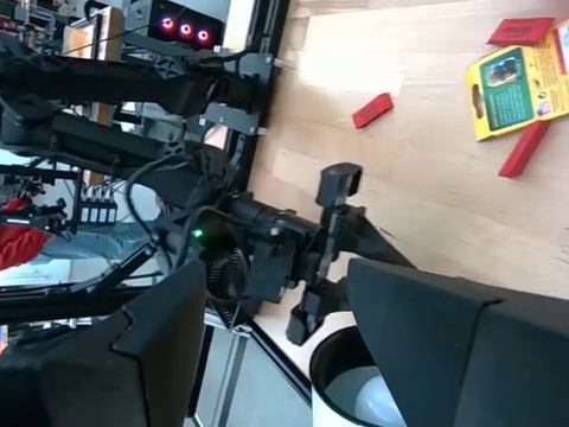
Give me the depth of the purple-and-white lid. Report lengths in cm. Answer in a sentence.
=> This photo doesn't show any purple-and-white lid.
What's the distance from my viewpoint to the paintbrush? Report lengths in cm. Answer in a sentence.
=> I don't see the paintbrush anywhere in the frame.
Do you have the printed box in sight? Return a boolean.
=> true
Estimate how far the spot at [245, 236] lies from the spot at [199, 247] in the physical scene. Report lengths in cm. Tell me briefly.
=> Close to 4.2 centimeters.
